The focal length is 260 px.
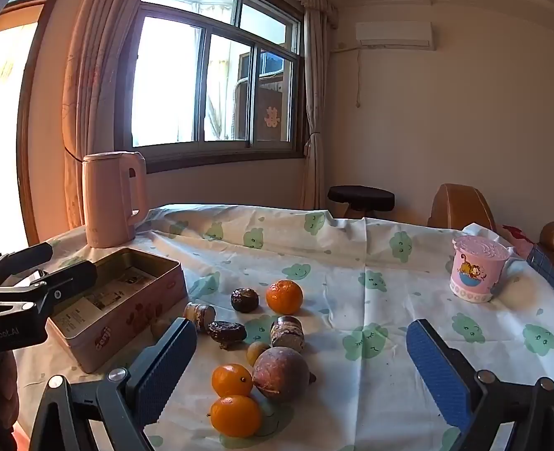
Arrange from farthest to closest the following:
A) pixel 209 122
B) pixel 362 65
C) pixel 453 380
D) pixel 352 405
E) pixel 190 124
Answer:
pixel 362 65 > pixel 209 122 > pixel 190 124 > pixel 352 405 > pixel 453 380

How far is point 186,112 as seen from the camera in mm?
1484

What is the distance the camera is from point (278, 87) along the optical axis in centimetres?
218.1

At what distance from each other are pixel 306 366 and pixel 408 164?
2.457m

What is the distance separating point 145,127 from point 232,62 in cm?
88.9

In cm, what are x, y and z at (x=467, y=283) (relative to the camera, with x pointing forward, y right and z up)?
(30.2, 28.9, -8.4)

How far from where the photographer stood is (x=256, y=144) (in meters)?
2.037

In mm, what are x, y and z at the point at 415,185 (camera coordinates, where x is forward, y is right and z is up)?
(2184, 1320, 409)

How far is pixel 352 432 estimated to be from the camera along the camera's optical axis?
0.143m

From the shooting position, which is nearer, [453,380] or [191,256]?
[453,380]

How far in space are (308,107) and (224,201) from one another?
1.265 m

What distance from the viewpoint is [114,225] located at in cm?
51.0

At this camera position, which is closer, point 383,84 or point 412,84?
point 412,84

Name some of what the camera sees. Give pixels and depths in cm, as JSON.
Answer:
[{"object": "tabletop", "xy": [380, 417], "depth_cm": 15.2}, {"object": "bumped orange", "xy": [235, 415], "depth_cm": 14.3}]

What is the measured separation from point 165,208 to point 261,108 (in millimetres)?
1742

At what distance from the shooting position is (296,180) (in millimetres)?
2454

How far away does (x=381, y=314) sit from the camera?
0.291 meters

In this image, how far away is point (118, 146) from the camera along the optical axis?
3.577ft
